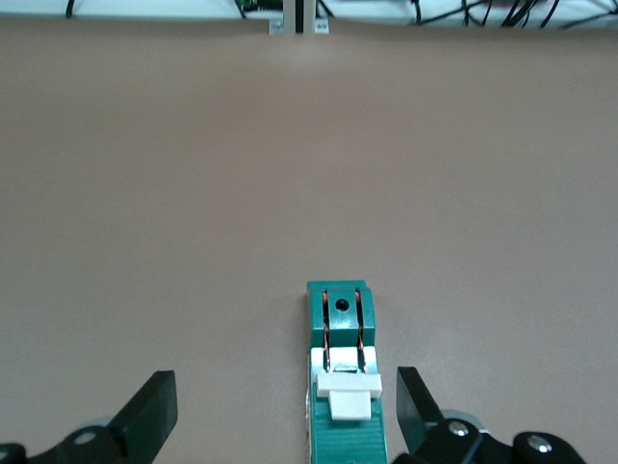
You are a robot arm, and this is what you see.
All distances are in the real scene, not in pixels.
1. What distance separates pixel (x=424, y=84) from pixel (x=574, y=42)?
About 24cm apart.
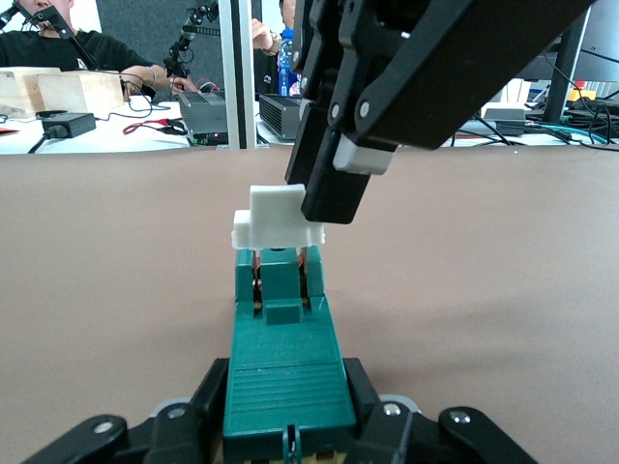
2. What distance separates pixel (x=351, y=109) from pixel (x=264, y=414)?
About 10cm apart.
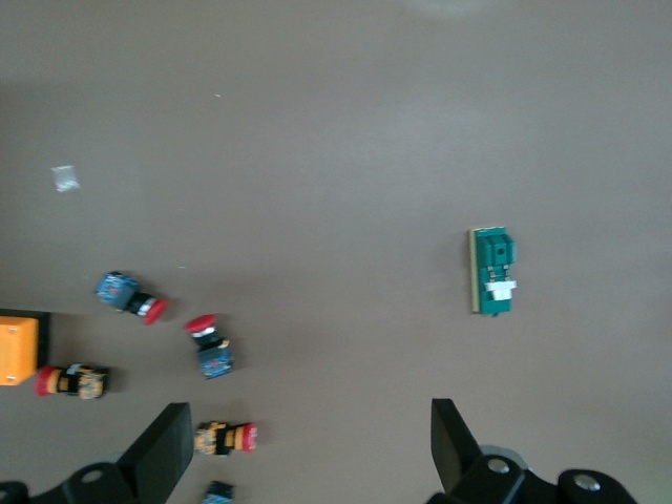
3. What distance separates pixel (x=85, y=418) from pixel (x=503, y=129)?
About 69cm apart.
